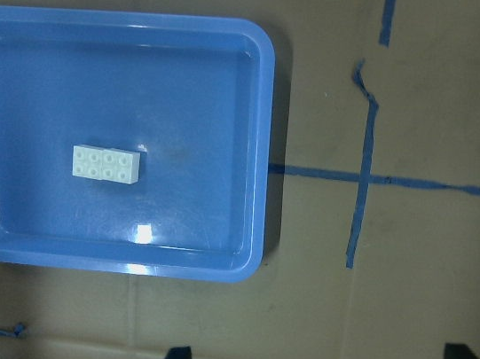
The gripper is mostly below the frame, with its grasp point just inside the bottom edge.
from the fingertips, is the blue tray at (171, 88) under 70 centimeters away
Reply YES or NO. YES
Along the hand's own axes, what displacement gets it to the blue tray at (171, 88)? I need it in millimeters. 131 millimeters to the left; 149 millimeters up; 287 millimeters forward
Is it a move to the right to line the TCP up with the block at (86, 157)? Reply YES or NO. NO
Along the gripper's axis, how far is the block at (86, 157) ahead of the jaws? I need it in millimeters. 283 millimeters
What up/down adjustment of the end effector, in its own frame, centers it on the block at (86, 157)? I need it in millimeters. 78 millimeters up
